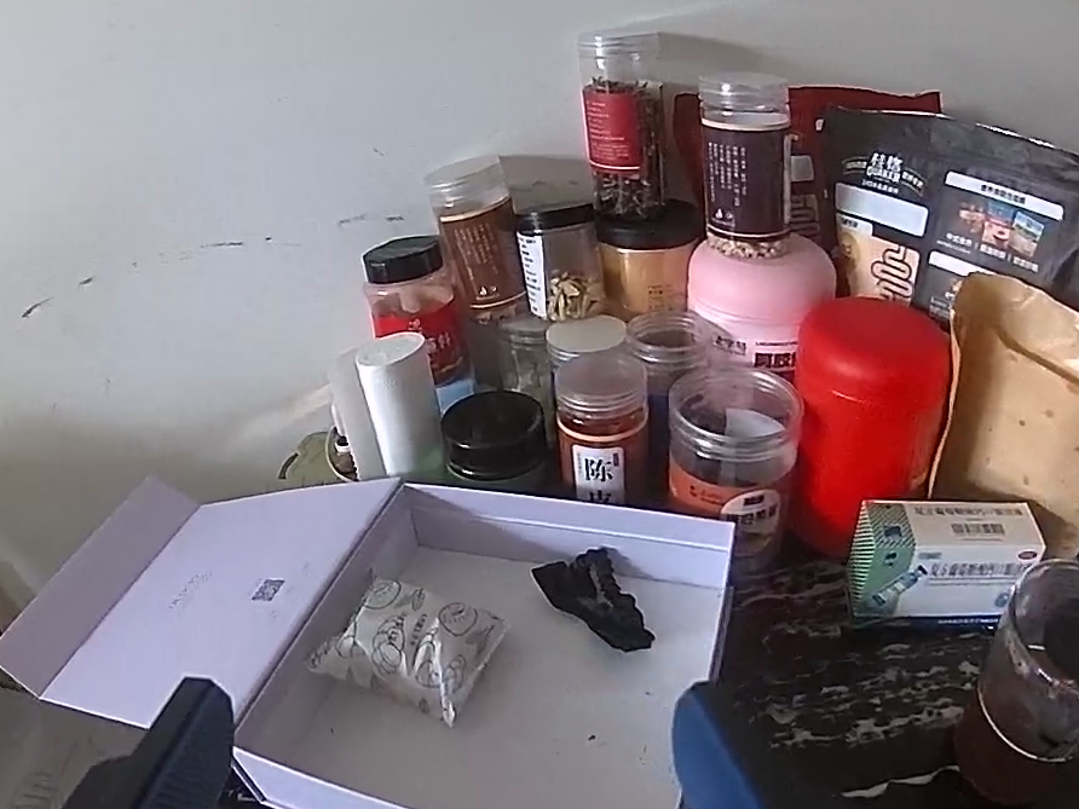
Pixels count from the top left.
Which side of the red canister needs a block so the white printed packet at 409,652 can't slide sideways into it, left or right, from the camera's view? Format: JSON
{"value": "left"}
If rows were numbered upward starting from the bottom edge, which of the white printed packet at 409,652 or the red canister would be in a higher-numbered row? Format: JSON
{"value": "the red canister"}
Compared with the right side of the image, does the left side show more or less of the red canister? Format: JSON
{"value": "less"}
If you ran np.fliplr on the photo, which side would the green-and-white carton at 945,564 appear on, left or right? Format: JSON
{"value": "left"}
